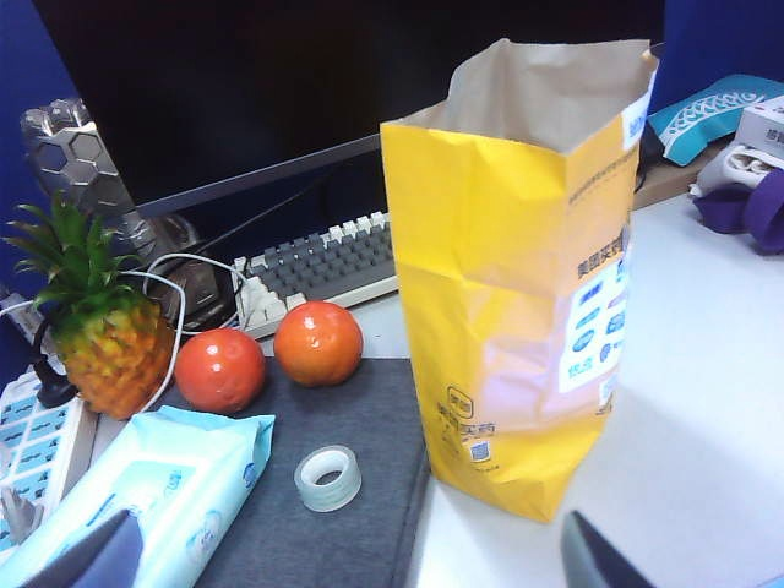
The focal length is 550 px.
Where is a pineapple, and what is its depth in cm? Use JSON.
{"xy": [108, 335], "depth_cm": 51.0}
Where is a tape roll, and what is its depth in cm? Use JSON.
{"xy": [328, 475], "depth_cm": 41.9}
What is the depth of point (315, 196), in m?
0.75
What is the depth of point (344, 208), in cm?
77.8
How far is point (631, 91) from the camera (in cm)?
31.4
